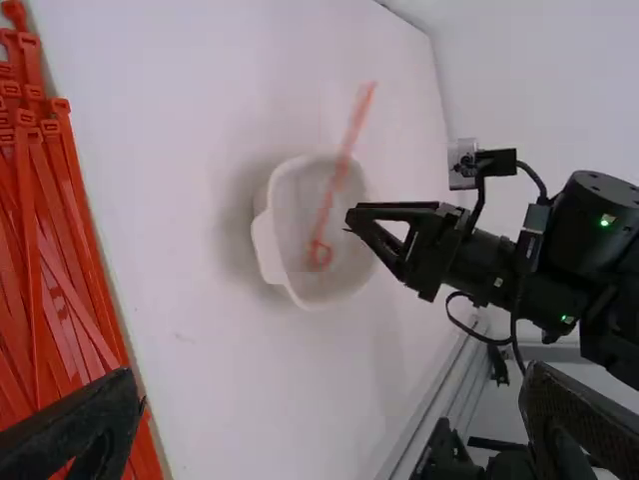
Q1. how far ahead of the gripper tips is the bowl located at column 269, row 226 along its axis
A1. 225 millimetres.

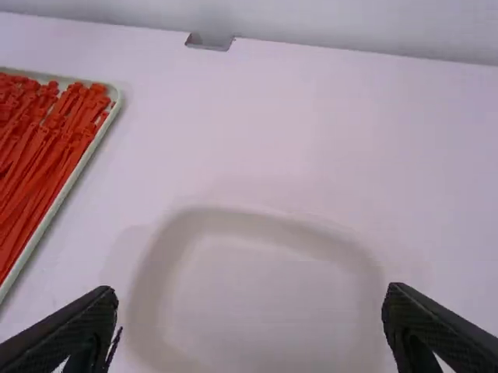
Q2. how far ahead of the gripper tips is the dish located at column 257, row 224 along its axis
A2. 153 millimetres.

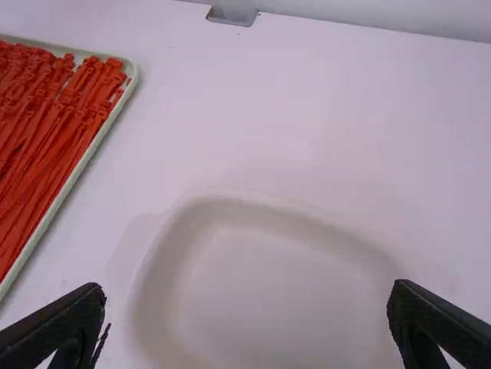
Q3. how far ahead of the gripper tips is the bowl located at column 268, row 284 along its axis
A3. 111 millimetres.

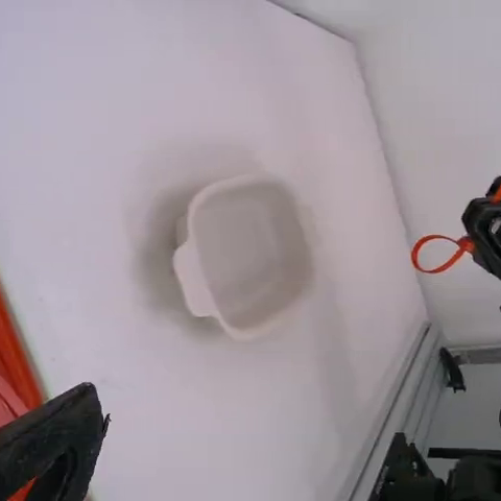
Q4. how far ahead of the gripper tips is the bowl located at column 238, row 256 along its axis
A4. 317 millimetres.

